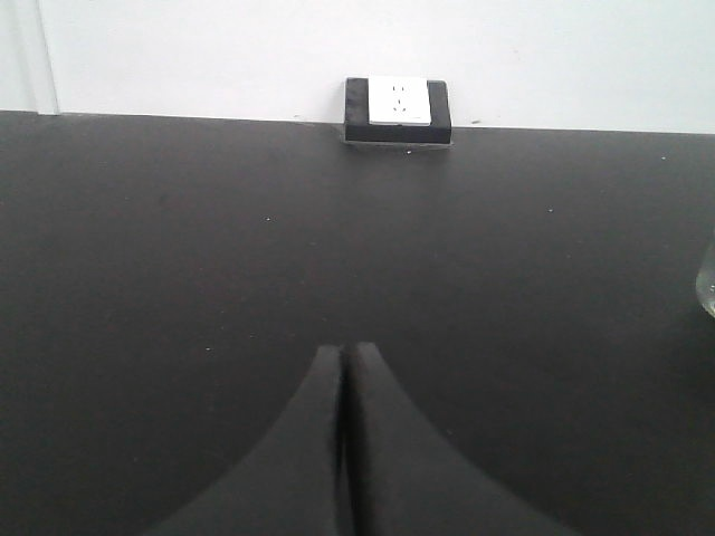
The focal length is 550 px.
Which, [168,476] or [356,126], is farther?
[356,126]

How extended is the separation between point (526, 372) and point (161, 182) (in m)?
0.428

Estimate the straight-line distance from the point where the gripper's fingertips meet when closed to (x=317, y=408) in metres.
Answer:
0.033

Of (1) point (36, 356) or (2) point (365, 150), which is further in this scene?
(2) point (365, 150)

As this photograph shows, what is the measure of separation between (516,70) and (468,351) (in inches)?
22.55

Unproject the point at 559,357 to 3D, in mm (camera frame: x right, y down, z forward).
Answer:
(143, 77, 367)

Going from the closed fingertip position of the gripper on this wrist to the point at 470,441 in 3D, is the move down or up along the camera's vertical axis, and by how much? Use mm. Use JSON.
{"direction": "down", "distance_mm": 79}

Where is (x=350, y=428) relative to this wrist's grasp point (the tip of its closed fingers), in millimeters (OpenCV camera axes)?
(1, 5, -16)

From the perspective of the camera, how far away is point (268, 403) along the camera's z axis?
0.319m

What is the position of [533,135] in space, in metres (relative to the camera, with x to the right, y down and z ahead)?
(0.280, -0.160, 0.818)

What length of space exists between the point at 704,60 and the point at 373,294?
70.7 cm

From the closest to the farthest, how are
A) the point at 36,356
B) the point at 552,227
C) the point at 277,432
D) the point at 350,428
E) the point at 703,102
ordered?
the point at 277,432
the point at 350,428
the point at 36,356
the point at 552,227
the point at 703,102

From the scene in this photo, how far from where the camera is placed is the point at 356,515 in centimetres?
10.0

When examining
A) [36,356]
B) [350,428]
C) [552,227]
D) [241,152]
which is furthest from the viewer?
[241,152]

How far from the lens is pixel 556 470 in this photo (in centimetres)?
28.7

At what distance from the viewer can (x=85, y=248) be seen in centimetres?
46.4

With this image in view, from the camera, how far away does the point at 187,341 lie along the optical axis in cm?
36.5

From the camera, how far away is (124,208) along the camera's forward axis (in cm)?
53.6

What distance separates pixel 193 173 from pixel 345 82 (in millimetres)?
285

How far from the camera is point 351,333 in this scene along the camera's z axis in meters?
0.381

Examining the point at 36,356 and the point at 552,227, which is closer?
the point at 36,356

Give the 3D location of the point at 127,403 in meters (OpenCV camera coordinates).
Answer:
(-0.124, 0.092, 0.314)

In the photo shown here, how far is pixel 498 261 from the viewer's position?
479mm

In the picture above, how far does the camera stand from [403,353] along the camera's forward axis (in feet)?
1.192

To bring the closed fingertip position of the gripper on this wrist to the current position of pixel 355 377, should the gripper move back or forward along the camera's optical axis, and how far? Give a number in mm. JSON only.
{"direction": "back", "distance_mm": 20}

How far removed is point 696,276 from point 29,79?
0.852 meters
